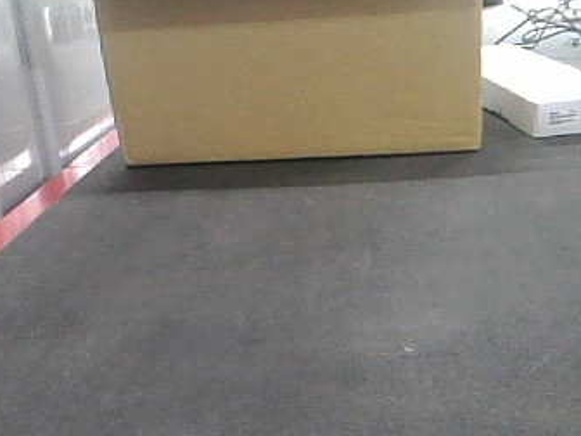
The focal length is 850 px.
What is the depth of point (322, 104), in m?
1.06
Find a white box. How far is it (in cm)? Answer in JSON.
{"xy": [549, 99], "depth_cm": 110.5}
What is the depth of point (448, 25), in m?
1.02
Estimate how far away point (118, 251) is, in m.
0.80
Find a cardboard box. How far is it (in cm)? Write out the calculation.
Pixel: (325, 49)
Edges: (107, 61), (480, 43)
Size in the image = √((480 - 107)² + (61 - 43)²) = 373 px
Physical size ≈ 45.5 cm
Distance = focal length · physical size / size in the image = 850 · 45.5 / 373 = 103.7 cm
